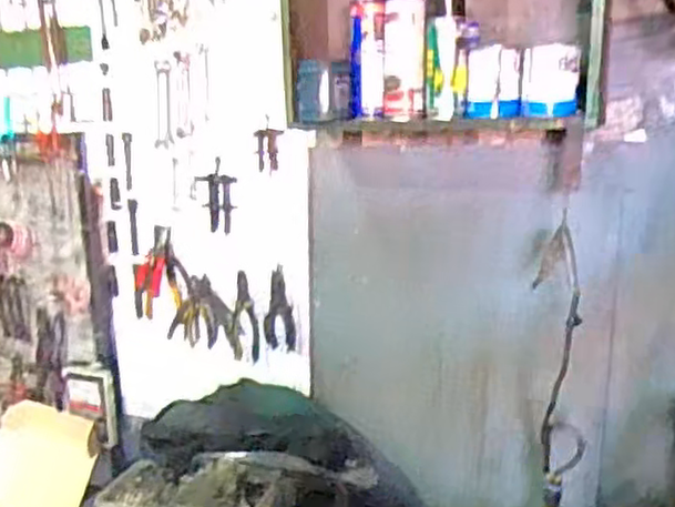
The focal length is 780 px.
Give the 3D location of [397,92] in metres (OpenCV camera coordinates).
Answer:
(0.093, -0.253, 1.266)

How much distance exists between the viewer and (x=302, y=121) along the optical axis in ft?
4.416

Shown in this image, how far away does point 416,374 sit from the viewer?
4.861ft

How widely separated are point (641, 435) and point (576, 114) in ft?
1.855

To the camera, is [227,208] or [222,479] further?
[227,208]

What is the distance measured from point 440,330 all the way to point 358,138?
38.3 centimetres

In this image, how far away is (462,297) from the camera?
55.92 inches

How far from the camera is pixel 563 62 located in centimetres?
116.3

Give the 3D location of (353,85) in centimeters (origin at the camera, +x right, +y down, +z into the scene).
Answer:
(2.3, -26.9, 129.1)

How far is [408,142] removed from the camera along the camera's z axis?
4.616 ft

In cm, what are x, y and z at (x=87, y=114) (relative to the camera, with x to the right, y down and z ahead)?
(-52.4, -28.8, 161.4)

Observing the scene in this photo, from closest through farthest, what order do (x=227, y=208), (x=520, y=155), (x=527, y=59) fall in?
(x=527, y=59) < (x=520, y=155) < (x=227, y=208)

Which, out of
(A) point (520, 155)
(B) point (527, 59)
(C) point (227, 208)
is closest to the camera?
(B) point (527, 59)

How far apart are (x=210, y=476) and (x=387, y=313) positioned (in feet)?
1.562

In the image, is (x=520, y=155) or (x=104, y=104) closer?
(x=520, y=155)

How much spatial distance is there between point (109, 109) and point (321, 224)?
506mm

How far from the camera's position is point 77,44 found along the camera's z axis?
162.9 cm

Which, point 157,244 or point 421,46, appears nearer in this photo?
point 421,46

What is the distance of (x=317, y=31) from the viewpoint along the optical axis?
52.08 inches

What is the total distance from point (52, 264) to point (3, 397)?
35.0 centimetres

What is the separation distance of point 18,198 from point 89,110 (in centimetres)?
27.5

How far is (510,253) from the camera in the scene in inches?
53.67

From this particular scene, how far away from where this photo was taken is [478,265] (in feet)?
4.566
